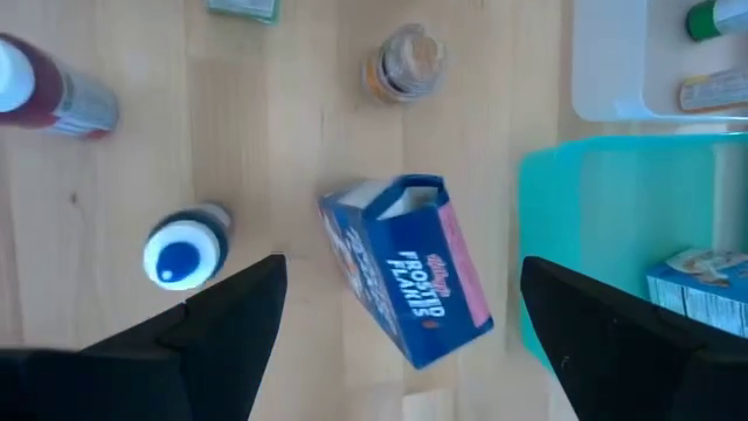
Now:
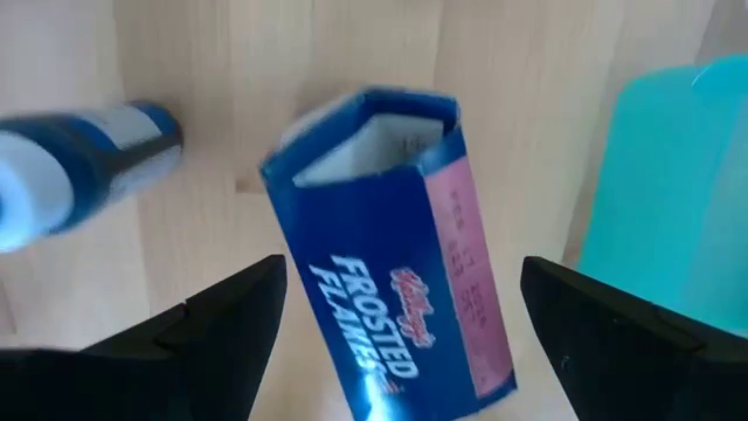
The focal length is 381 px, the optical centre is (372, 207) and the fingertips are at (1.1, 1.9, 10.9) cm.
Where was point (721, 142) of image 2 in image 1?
[576, 187]
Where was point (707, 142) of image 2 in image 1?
[570, 188]
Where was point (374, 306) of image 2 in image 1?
[421, 276]
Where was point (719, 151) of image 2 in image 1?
[576, 192]
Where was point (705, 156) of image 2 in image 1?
[571, 196]
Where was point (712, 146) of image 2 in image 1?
[572, 190]
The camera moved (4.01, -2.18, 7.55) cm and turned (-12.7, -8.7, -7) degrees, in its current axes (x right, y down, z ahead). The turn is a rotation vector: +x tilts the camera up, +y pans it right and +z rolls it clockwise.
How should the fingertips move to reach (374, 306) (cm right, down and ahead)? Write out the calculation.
Same point in image 1: (421, 276)
Lens distortion: small
With the camera's turn undone = (421, 276) rotated by (12.7, 8.7, 7) degrees = (476, 201)
Shift in y = 201 - 306 = -105 px
Pixels from centre = 201 - 207 = -6 px
Depth = (focal length * move down - pixels from centre * move ahead) / shift = (381 * (-2.18) - (-6) * 7.55) / (-105) = (-830.58 - (-45.3)) / (-105) = -785.28 / (-105) = 7.5 cm
Right of the camera = (x - centre x) * depth / focal length = (374 - 372) * 7.5 / 381 = 0.0 cm
Down from the camera = (y - centre y) * depth / focal length = (306 - 207) * 7.5 / 381 = 1.9 cm
From the fingertips = (right, down, depth) - fingertips = (0.0, 1.9, 7.5) - (1.1, 1.9, 10.9) = (-1.1, 0.0, -3.4) cm
Between the fingers? maybe
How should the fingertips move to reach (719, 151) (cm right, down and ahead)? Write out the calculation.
Same point in image 1: (576, 192)
Lens distortion: small
With the camera's turn undone = (576, 192) rotated by (12.7, 8.7, 7) degrees = (671, 132)
Shift in x = 671 - 719 = -48 px
Pixels from centre = 671 - 372 = 299 px
Depth = (focal length * move right - pixels from centre * move ahead) / shift = (381 * 4.01 - 299 * 7.55) / (-48) = (1527.81 - 2257.45) / (-48) = -729.64 / (-48) = 15.2 cm
Right of the camera: about 14.0 cm
Down from the camera: about -2.3 cm
From the fingertips = (right, down, depth) - fingertips = (14.0, -2.3, 15.2) - (1.1, 1.9, 10.9) = (12.9, -4.2, 4.3) cm
Between the fingers? no
